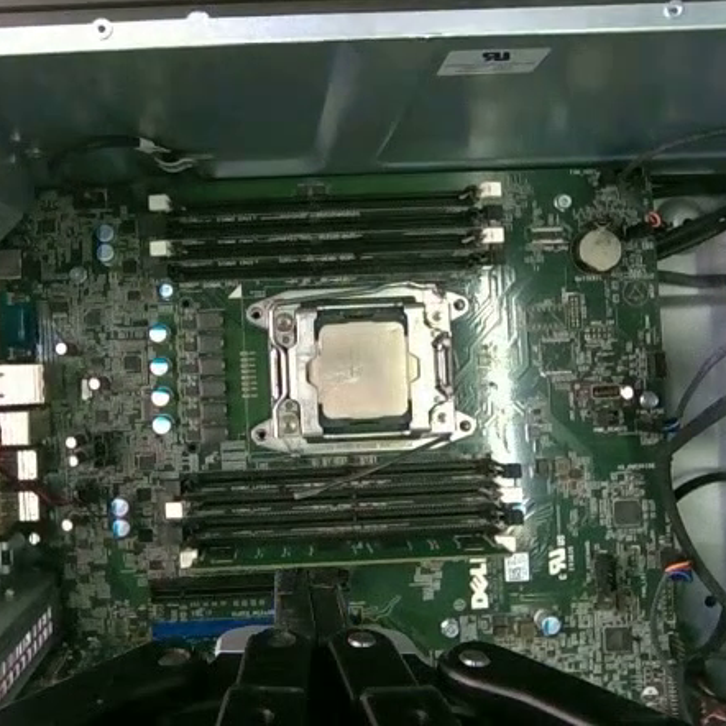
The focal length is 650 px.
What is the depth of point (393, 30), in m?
0.154
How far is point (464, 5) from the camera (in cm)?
15.4
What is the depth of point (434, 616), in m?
0.299
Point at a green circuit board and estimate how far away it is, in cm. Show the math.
Pixel: (557, 340)
Edges: (49, 451), (660, 437)
Apparent size = sqrt((660 - 49)**2 + (451 - 437)**2) = 611 px
Actual size ~ 28.5 cm
Distance = focal length * actual size / apparent size = 650 * 28.5 / 611 = 30.3 cm
